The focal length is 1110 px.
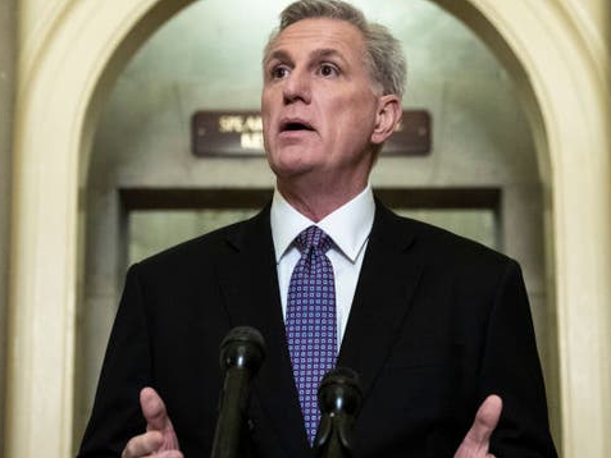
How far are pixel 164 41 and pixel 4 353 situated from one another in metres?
2.96

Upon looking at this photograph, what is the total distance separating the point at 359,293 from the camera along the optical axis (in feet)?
6.83

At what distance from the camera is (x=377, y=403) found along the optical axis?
6.49 feet

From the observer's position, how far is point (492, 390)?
6.70 feet

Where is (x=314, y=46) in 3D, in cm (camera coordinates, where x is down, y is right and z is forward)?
(-38, 2, 232)

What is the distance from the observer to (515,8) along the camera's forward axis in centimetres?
387

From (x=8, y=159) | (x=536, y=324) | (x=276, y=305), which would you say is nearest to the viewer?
(x=276, y=305)

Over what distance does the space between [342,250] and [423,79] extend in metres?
3.94

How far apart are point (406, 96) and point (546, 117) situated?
2216 millimetres

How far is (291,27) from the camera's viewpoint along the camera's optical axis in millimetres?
2380

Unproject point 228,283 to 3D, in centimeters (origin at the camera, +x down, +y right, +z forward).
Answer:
(11, -15, 216)

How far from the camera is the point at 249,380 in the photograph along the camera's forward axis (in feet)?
4.88

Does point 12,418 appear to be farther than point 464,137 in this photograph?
No

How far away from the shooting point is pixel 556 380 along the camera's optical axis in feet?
12.6

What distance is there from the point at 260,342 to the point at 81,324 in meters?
2.46

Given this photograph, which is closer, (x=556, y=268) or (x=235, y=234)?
(x=235, y=234)

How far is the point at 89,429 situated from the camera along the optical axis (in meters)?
2.12

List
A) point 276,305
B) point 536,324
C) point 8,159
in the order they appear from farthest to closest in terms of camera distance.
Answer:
point 536,324 > point 8,159 > point 276,305

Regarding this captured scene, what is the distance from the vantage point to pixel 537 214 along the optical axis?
18.9ft

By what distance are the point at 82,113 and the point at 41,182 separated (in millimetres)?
279

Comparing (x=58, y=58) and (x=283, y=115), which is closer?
(x=283, y=115)

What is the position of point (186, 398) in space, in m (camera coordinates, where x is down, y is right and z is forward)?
(0.32, -0.22, 2.08)

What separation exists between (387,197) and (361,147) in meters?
3.81
